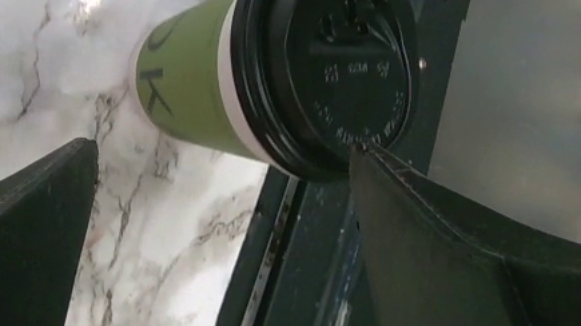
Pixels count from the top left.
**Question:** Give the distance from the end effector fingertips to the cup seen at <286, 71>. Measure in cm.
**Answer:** about 3.5 cm

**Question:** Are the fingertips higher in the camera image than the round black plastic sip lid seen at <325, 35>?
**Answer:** no

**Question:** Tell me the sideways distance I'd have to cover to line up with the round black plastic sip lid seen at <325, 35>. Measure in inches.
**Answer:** 1.3 in to the right

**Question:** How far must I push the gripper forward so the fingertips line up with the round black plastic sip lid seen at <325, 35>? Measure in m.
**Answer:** about 0.046 m

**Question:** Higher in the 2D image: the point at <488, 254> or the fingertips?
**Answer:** the fingertips

